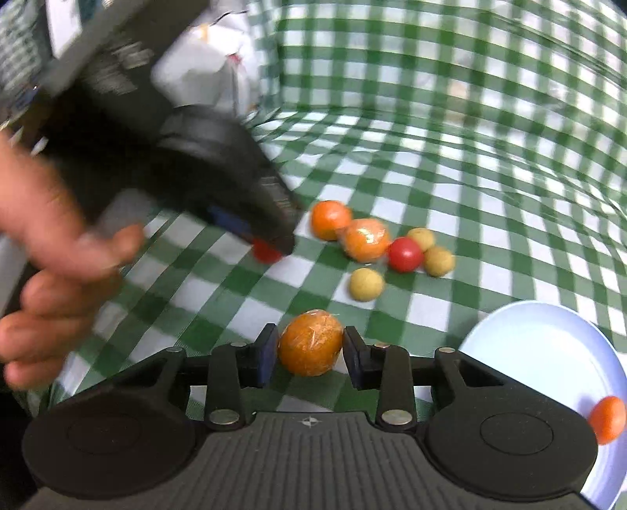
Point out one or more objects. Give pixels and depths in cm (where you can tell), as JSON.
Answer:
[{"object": "wrapped orange", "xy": [310, 347], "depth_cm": 12.9}, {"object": "tomato", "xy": [265, 253]}]

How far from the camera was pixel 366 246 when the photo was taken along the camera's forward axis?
0.793ft

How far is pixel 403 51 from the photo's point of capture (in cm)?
38.4

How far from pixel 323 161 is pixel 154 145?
0.305 metres

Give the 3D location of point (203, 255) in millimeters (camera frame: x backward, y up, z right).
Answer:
(-256, 6, -98)

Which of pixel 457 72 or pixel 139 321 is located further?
pixel 457 72

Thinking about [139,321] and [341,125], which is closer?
[139,321]

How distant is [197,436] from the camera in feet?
0.164

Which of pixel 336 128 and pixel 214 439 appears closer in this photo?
pixel 214 439

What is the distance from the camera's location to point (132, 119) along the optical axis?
7.3cm

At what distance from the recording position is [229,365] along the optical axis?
81 mm

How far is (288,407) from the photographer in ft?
0.549

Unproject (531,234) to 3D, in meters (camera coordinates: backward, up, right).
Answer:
(-0.268, 0.033, 0.254)

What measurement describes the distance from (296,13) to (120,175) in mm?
528

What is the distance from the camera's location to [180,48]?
0.318m

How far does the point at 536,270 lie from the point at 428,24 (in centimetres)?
41.2

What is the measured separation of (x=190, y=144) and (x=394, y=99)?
0.472 metres

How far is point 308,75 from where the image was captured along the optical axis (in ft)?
1.526
